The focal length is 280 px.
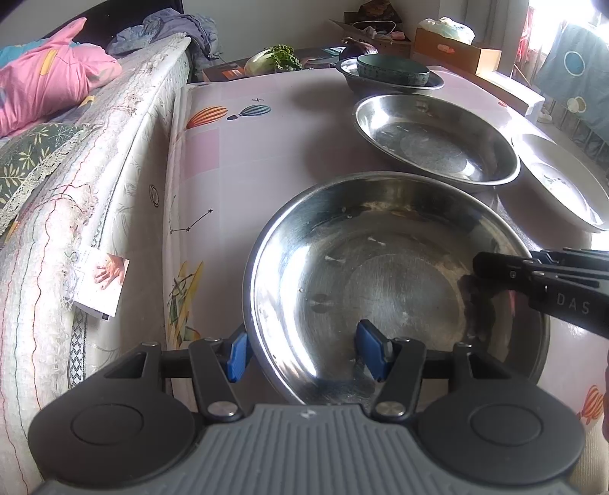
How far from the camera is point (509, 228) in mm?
169

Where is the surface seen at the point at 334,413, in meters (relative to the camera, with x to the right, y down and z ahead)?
(0.006, 0.037, 0.061)

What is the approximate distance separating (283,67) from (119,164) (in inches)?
16.80

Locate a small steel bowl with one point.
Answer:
(353, 74)

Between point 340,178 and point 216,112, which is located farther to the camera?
point 216,112

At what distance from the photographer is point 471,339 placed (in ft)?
0.528

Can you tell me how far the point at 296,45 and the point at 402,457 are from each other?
199.7cm

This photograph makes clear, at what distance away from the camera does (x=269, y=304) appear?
0.159 meters

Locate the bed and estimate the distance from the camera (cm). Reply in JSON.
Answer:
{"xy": [95, 152], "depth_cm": 23.9}

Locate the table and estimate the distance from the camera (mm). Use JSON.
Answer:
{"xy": [266, 160], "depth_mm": 288}

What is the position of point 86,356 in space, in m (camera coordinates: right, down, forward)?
(-0.200, 0.089, 0.187)

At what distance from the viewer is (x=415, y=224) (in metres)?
0.201

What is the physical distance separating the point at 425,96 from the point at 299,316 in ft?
1.086

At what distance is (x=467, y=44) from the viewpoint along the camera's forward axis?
700 mm

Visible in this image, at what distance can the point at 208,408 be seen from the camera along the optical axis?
0.201ft

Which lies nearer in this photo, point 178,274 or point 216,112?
point 178,274

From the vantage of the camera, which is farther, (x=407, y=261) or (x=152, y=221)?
(x=152, y=221)

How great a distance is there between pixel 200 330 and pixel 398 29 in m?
1.839

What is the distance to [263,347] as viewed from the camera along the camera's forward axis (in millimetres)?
131

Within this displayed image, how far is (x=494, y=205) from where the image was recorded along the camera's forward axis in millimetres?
248
